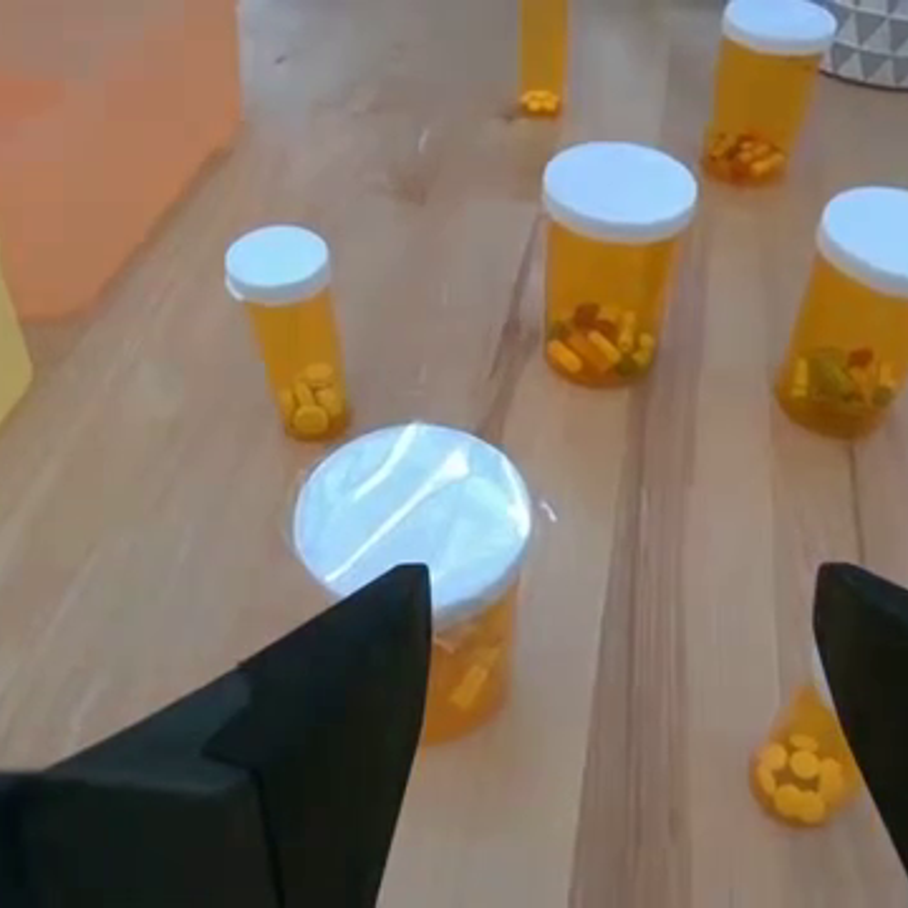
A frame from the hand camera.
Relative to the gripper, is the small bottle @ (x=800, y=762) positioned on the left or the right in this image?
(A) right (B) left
(A) right
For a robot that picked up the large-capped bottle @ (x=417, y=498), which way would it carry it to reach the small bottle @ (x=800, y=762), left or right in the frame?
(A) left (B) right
(B) right
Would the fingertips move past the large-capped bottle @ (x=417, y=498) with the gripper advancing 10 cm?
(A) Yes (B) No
(A) Yes
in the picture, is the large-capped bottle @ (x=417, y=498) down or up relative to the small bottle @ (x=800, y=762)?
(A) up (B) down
(A) up
